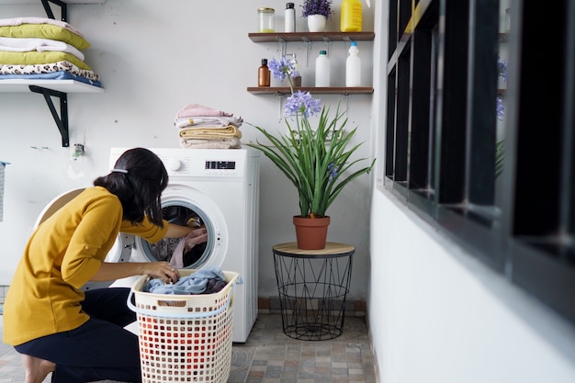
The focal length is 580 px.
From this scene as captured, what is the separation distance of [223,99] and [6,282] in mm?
1757

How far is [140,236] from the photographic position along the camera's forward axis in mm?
2594

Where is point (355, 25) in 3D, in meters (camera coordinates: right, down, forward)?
(0.37, -0.91, 3.16)

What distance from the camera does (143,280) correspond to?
2170 millimetres

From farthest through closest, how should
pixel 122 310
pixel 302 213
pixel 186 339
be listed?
pixel 302 213 → pixel 122 310 → pixel 186 339

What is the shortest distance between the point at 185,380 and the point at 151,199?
0.67m

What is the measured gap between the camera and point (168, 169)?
2.82m

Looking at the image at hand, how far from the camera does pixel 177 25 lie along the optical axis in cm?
343

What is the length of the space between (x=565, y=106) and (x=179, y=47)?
3.14m

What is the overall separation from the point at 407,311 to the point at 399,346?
21cm

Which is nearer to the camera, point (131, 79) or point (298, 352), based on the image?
point (298, 352)

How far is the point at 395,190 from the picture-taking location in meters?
2.04

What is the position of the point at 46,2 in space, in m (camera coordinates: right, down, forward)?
(-1.38, -1.08, 3.30)

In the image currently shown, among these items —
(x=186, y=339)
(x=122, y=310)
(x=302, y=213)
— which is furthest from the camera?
(x=302, y=213)

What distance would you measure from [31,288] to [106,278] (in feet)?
0.83

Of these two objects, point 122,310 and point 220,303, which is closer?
point 220,303

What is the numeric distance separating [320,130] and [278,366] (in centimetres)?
115

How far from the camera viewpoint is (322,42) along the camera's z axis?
334cm

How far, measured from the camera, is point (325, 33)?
3.18 m

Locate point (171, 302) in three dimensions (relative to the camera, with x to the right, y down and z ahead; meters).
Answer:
(-0.39, 0.38, 1.96)

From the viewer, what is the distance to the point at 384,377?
6.81 feet

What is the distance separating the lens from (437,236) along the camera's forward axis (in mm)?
1055

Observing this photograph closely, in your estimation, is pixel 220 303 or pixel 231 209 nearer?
pixel 220 303
